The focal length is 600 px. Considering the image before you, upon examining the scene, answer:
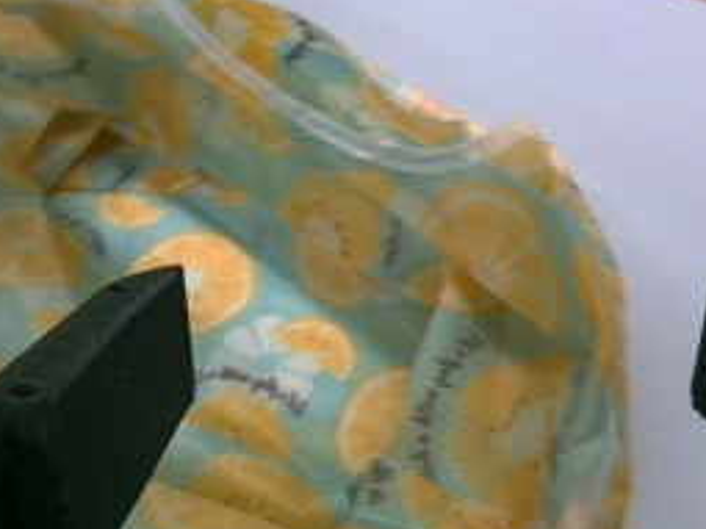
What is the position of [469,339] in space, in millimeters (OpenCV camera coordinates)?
(35, 22, 179)

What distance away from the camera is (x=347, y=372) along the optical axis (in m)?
0.225

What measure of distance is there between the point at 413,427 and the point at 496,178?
73 mm

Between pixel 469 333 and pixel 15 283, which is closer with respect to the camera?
pixel 469 333

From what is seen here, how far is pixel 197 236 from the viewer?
0.873 feet

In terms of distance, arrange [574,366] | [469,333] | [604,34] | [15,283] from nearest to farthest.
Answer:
[574,366] < [469,333] < [15,283] < [604,34]

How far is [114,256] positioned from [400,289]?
129 millimetres

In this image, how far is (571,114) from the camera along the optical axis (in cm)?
30.8

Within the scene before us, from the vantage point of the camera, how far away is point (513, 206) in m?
0.161

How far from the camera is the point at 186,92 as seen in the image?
23.1 centimetres

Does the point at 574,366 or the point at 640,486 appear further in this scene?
the point at 640,486

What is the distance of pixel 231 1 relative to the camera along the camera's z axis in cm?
22.6

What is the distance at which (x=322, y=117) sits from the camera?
190 millimetres

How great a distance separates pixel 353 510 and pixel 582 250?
0.288 feet

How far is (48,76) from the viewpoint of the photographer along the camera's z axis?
0.251m

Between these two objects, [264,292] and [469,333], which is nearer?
[469,333]

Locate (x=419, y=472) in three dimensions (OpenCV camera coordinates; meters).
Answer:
(0.018, 0.056, 0.163)

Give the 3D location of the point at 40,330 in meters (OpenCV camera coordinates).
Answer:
(-0.103, 0.022, 0.205)

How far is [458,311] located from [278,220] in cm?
10.4

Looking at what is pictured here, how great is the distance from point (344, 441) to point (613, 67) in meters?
0.259

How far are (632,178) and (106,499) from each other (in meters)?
0.273

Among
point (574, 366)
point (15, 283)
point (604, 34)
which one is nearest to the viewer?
point (574, 366)

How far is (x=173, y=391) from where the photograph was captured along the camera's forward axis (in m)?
0.089
